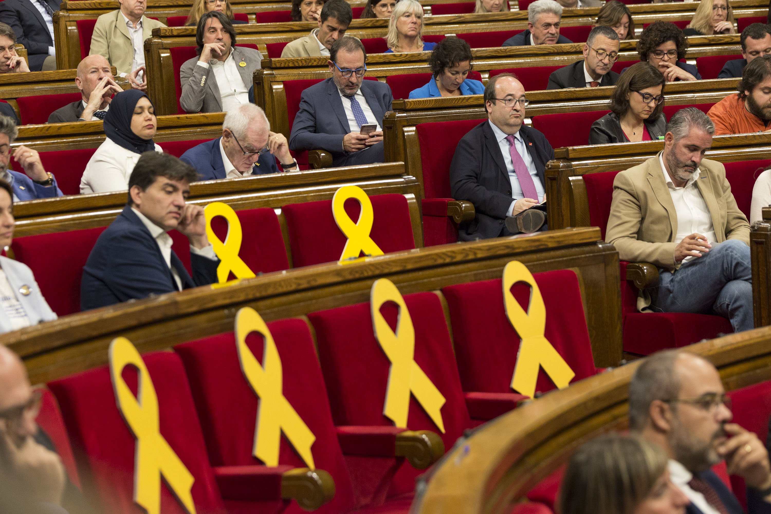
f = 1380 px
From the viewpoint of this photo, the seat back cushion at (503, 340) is 4.71 m away.
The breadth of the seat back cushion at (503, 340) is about 0.46 m.
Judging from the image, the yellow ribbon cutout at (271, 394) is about 0.53 m long.
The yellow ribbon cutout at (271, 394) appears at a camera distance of 4.15 m.
